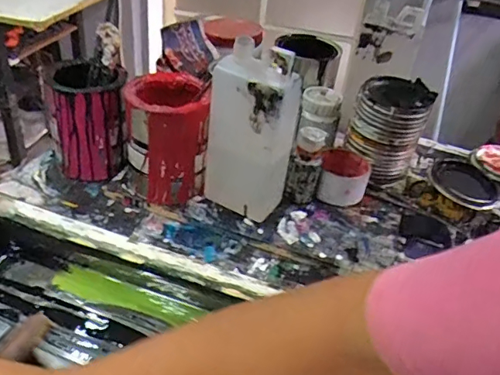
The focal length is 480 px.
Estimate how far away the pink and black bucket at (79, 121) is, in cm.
67.9
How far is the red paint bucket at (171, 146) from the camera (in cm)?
64.0
